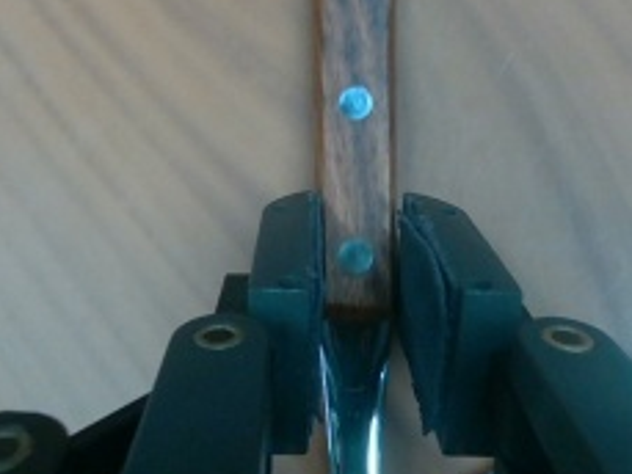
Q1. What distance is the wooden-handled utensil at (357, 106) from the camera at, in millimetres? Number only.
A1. 99

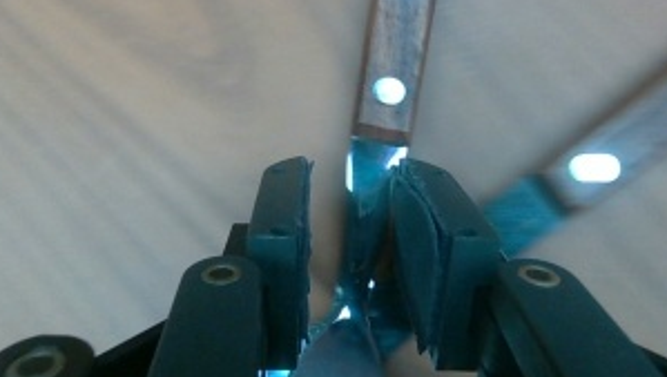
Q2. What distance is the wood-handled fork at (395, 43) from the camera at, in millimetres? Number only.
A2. 111

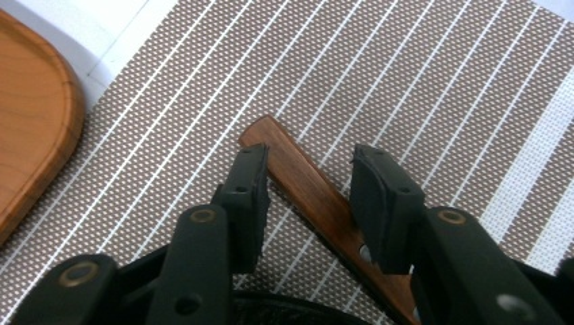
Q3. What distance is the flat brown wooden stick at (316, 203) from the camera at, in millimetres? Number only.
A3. 106

